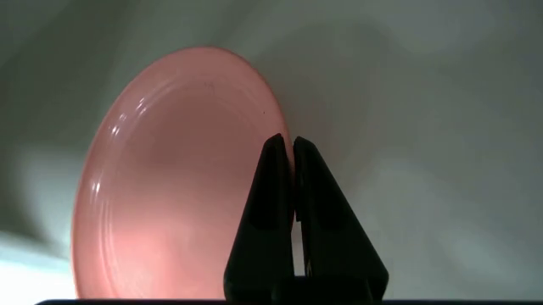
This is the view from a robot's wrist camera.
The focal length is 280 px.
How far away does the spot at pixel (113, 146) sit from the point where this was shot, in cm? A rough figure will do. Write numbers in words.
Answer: eighteen centimetres
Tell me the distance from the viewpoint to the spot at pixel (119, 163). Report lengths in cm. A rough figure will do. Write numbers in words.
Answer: eighteen centimetres
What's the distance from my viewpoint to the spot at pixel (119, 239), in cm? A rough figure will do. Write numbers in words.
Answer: eighteen centimetres
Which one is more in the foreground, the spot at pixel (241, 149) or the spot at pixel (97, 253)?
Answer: the spot at pixel (241, 149)
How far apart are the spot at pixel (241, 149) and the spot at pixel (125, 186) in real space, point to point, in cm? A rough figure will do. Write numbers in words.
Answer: nine centimetres
